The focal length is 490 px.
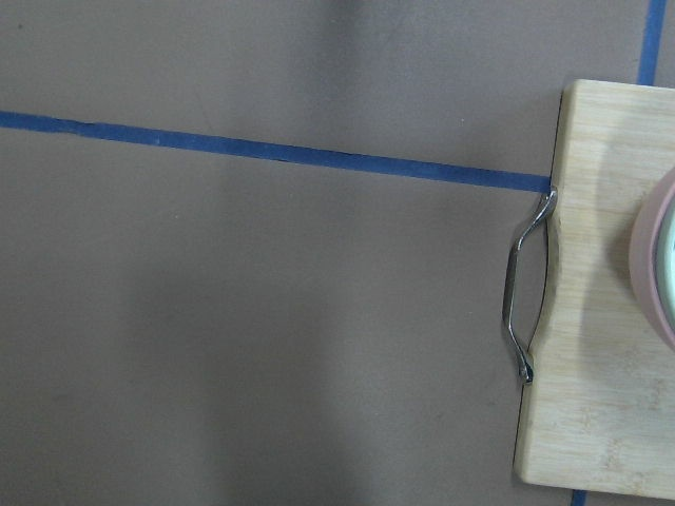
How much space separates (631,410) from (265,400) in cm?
22.1

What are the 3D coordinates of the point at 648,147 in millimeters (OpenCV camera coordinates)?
(177, -60, 278)

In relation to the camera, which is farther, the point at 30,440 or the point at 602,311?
the point at 30,440

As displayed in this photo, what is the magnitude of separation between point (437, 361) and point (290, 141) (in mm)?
164

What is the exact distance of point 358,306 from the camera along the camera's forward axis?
0.305m

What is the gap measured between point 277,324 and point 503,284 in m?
0.142

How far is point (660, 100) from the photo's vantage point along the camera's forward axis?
27.7 cm

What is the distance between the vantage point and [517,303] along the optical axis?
301 mm

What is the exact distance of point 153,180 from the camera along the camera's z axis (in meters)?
0.304

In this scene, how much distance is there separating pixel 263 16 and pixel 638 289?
0.261 metres

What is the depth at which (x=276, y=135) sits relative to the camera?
11.81 inches

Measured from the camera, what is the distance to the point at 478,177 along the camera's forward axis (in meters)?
0.298

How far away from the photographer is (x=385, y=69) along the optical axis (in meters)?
0.296

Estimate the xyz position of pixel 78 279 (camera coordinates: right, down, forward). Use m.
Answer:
(-0.165, 0.018, 0.308)

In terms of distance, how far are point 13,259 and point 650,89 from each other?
0.398 m

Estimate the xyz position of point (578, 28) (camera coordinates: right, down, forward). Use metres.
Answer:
(0.144, -0.134, 0.292)

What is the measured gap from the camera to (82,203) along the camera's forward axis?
306mm

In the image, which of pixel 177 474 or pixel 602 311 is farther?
pixel 177 474

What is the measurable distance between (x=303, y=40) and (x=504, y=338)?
0.221 metres

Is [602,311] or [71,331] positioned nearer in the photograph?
[602,311]

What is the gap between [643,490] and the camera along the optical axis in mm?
291
